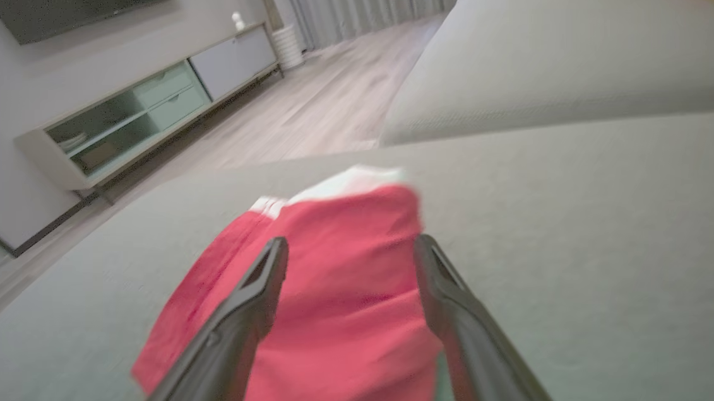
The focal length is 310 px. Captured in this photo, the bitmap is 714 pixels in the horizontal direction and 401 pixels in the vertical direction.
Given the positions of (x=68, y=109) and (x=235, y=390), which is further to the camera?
(x=68, y=109)

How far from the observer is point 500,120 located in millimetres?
456

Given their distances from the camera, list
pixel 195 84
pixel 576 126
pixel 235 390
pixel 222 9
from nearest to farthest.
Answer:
pixel 235 390 → pixel 576 126 → pixel 195 84 → pixel 222 9

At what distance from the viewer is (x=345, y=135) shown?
1.432 meters

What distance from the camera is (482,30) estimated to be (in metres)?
0.682

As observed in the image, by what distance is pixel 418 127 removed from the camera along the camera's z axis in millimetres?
511

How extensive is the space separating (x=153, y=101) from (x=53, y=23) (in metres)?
0.613

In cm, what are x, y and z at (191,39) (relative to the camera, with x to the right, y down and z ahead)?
(-131.7, -128.5, 248.6)

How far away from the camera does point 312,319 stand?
13.9 cm

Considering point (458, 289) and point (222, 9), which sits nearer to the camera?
point (458, 289)

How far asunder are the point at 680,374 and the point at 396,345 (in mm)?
116

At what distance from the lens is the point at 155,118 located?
6.333 feet

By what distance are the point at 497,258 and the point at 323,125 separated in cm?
153.1

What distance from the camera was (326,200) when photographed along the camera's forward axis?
0.154 meters

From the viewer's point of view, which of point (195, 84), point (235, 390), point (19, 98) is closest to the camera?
point (235, 390)

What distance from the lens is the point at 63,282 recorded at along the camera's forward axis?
0.361 metres

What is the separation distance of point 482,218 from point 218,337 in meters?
0.195

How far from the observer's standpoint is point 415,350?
0.121 m

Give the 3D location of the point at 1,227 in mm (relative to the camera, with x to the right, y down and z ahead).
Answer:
(-1828, 135, 1454)

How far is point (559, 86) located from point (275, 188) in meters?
0.399

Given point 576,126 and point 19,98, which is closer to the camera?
point 576,126

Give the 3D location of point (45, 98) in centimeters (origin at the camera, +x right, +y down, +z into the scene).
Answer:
(-174.6, -57.7, 165.4)

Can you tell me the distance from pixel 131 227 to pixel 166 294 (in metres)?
0.221
